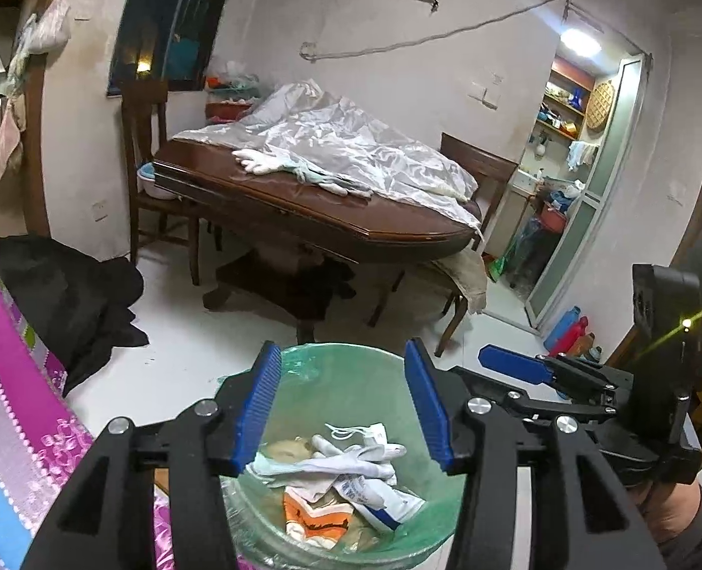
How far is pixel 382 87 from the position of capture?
144.4 centimetres

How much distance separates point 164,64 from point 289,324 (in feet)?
5.283

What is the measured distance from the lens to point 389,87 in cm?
143.6

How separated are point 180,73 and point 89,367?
1.657m

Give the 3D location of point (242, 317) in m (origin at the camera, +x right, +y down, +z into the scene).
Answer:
(-0.480, 0.148, 1.311)

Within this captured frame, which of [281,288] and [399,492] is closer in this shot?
[399,492]

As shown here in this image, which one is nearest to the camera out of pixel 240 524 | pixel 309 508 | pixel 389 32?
pixel 240 524

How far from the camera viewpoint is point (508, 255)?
2.465 meters

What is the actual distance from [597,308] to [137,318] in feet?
8.009

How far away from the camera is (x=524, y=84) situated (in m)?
1.210

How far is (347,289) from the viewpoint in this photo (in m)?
1.600

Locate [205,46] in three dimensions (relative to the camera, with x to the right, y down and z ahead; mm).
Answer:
(-921, -1506, 1351)

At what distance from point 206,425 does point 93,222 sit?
5.443ft

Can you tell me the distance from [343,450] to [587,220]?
6.926 ft

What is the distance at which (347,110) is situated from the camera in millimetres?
1364

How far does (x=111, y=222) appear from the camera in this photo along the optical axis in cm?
123.0

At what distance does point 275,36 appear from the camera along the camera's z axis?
1434mm

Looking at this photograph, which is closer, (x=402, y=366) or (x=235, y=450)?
(x=235, y=450)

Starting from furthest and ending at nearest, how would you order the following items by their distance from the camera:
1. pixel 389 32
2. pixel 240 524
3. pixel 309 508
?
1. pixel 389 32
2. pixel 309 508
3. pixel 240 524

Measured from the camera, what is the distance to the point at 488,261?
2611mm

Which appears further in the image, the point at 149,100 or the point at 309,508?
the point at 149,100

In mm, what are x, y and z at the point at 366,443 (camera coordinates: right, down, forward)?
(19, 192, 339)

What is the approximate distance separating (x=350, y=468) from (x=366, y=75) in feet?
5.856
